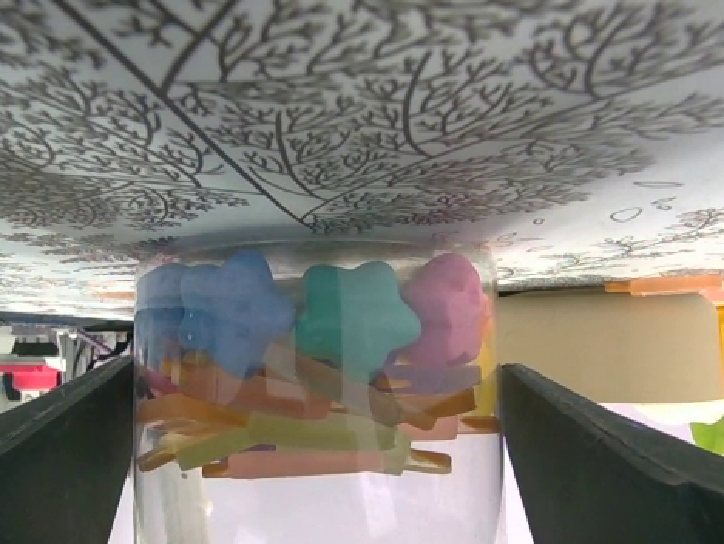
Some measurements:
Find out if the surface at column 195, row 249 is farther than 7.9 centimeters from the camera Yes.
What is the Euclidean distance between the surface at column 195, row 249 and the surface at column 369, row 509? About 6.0 centimeters.
How far is the surface at column 324, row 442 located from the surface at column 358, row 224? About 3.9 centimeters.
